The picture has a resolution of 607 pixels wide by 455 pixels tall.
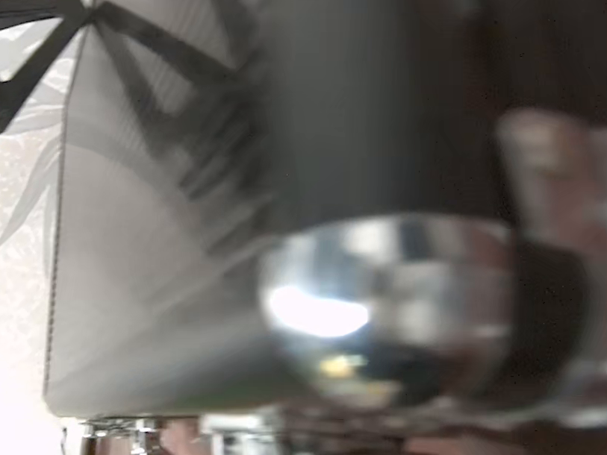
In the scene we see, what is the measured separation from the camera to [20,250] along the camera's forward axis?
0.557 meters

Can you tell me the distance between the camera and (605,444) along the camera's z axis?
0.325 ft

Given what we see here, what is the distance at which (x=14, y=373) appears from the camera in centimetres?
55.8

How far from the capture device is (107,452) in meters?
0.385

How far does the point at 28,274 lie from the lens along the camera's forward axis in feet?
1.846

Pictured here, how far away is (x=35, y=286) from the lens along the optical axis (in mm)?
568
